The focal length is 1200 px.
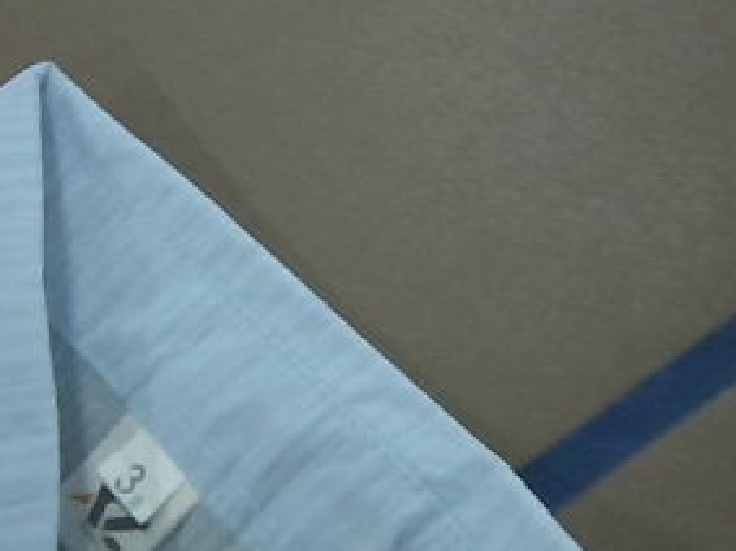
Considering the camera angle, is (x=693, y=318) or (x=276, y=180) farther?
(x=276, y=180)

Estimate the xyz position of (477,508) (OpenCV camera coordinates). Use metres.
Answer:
(0.018, 0.037, 0.194)

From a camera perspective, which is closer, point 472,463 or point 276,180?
point 472,463

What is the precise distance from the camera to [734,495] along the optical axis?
0.196 meters

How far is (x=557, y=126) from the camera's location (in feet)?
0.783

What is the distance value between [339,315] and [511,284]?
0.112 feet

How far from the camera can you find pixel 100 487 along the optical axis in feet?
0.741

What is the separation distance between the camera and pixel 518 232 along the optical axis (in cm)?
23.1

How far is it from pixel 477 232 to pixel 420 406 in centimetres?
4.3

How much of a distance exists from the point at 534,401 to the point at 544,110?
0.204ft

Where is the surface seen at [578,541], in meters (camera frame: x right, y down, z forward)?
(0.035, 0.044, 0.199)

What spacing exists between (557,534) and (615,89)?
9.6 cm

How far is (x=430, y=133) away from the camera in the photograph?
24.7 cm

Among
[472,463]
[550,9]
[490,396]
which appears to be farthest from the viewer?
[550,9]

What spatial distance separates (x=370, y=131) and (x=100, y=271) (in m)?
0.062

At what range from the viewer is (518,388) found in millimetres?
216

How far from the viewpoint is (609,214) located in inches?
8.92

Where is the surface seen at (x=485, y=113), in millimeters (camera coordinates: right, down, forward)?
(24, -33, 245)

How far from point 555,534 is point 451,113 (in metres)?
0.097

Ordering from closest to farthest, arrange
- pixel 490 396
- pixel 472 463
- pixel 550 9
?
1. pixel 472 463
2. pixel 490 396
3. pixel 550 9

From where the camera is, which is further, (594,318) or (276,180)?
(276,180)

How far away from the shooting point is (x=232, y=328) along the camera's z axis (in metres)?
0.226

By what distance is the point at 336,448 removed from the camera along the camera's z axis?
0.208m
